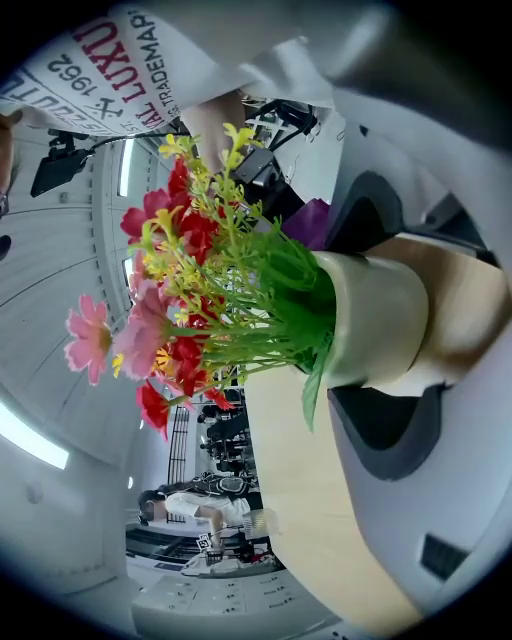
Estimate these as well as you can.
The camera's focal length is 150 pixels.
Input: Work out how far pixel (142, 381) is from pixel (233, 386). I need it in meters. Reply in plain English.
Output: Just about 2.24 m.
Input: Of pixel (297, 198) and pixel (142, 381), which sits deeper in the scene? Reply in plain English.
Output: pixel (142, 381)
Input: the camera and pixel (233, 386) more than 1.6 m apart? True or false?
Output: True
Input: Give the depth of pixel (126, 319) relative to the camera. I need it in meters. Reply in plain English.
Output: About 2.20 m from the camera.
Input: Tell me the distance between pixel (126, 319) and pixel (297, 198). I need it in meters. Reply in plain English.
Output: Best guess: 3.12 m.
